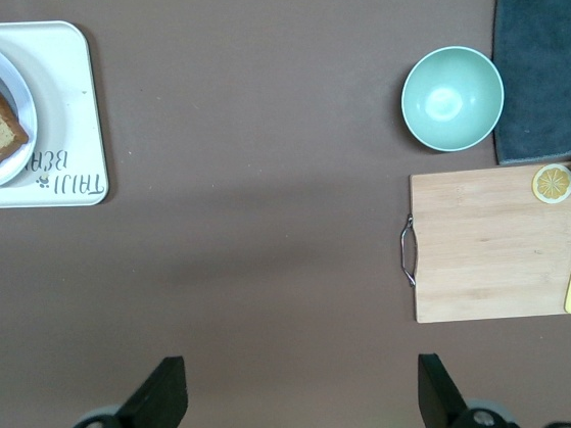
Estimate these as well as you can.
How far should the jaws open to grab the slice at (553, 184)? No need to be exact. 0.06 metres
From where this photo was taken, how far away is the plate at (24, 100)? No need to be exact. 0.58 metres
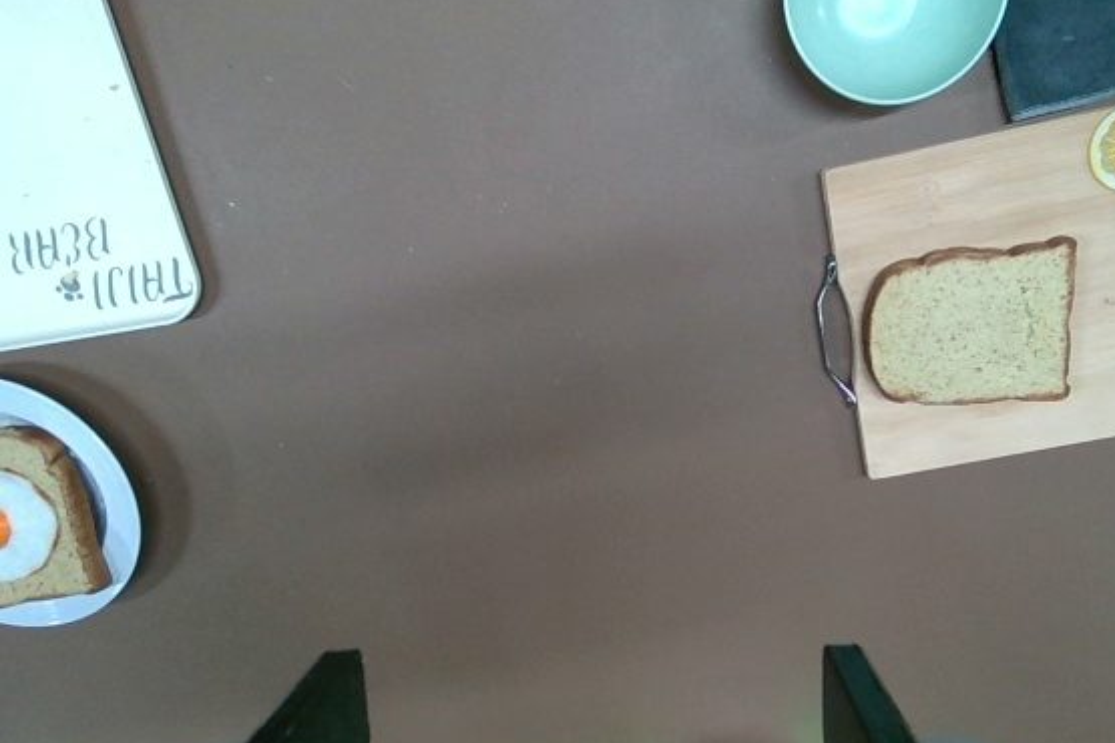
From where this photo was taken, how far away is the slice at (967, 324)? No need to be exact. 0.55 metres
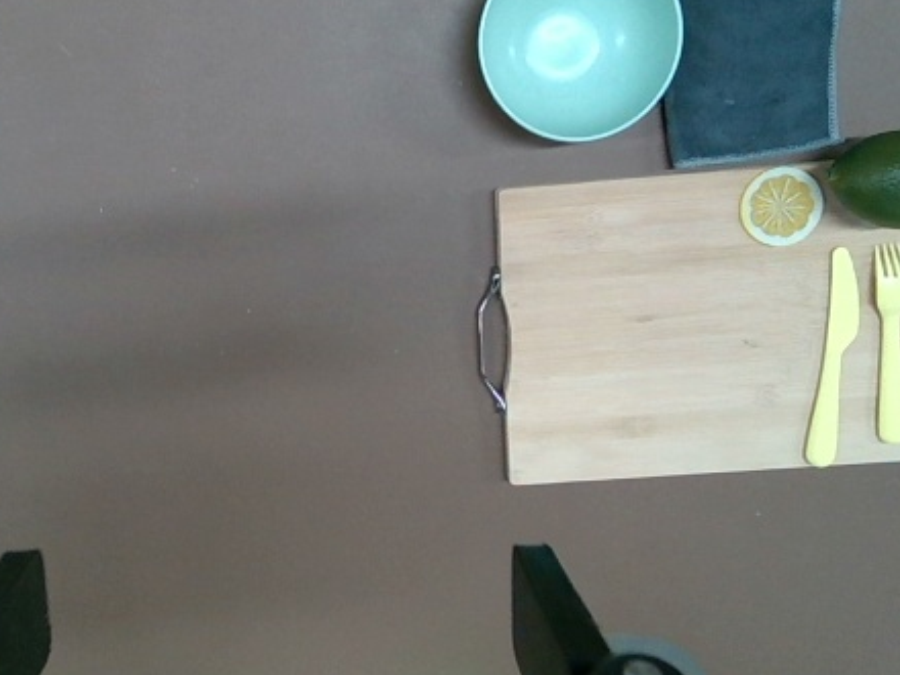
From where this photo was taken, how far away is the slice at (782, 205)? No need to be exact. 0.57 metres
